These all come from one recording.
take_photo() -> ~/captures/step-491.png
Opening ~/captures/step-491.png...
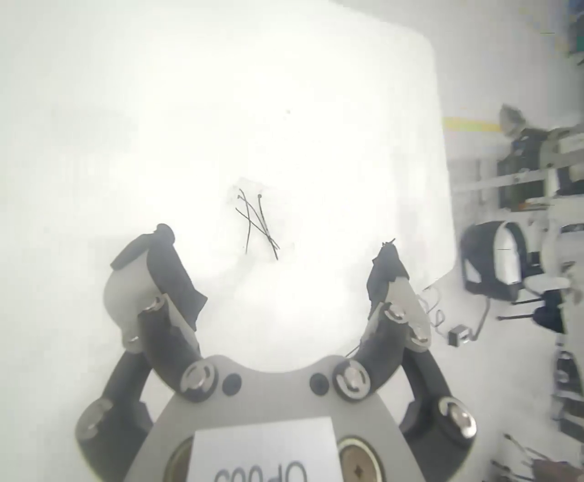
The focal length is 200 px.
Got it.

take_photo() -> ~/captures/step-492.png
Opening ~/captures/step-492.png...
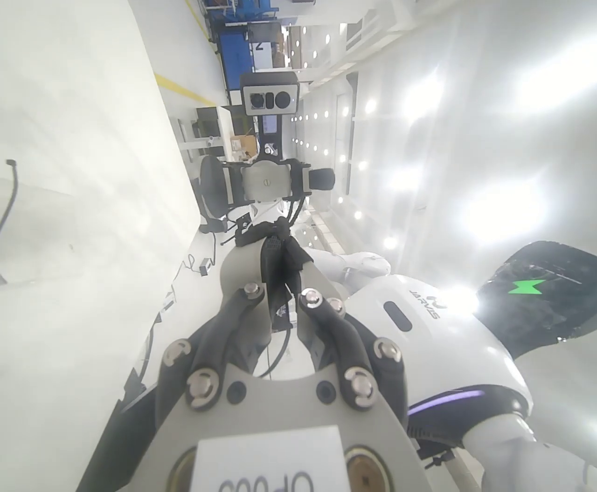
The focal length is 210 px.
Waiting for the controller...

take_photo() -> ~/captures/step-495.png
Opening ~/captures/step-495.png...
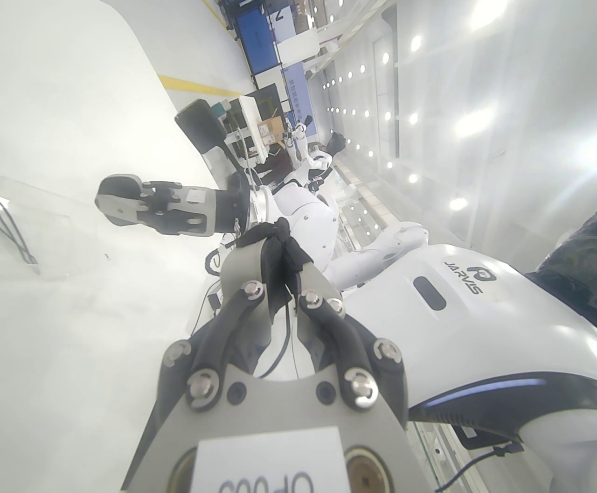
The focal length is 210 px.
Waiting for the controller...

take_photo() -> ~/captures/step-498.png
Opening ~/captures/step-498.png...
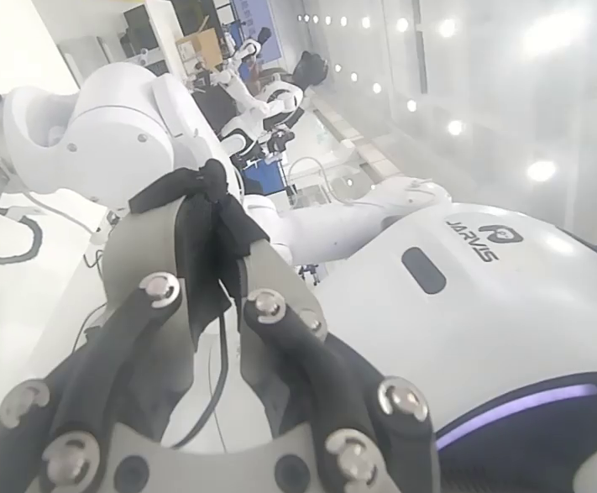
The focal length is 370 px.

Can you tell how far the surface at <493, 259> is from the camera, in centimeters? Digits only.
39.0
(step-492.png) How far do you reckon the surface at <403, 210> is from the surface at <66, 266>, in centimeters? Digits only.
495.4
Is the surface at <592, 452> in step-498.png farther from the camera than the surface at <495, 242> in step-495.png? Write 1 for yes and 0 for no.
0
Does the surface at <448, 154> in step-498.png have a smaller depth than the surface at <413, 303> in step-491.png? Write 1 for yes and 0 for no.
0
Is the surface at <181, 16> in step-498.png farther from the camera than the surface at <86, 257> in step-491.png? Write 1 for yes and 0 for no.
1
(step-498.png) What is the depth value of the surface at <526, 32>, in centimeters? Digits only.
407.9
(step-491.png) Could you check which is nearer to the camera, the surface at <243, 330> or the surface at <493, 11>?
surface at <243, 330>
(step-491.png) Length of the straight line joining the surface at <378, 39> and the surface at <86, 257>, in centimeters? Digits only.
61.6
